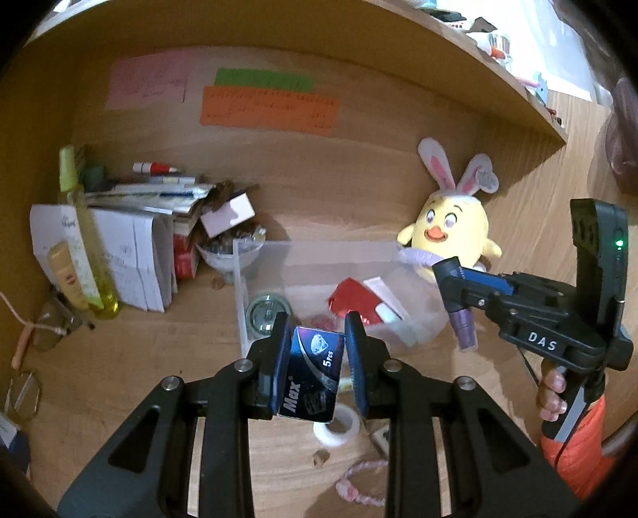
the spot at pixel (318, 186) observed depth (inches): 15.8
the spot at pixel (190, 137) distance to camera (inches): 11.8
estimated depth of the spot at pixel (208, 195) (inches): 12.0
